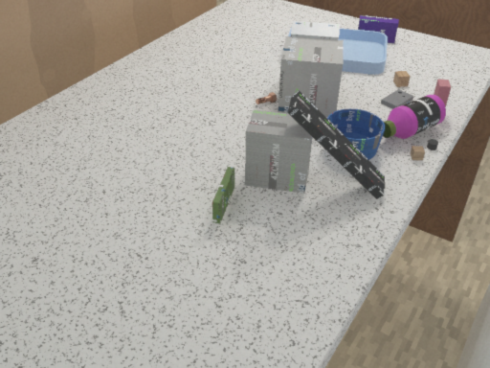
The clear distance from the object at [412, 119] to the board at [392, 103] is 41 millimeters.
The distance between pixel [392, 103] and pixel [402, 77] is 93 millimeters.
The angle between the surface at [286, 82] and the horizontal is 90 degrees.
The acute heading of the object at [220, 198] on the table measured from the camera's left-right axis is 77 degrees.
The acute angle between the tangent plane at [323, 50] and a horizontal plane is 0 degrees.
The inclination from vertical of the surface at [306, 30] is 66 degrees.
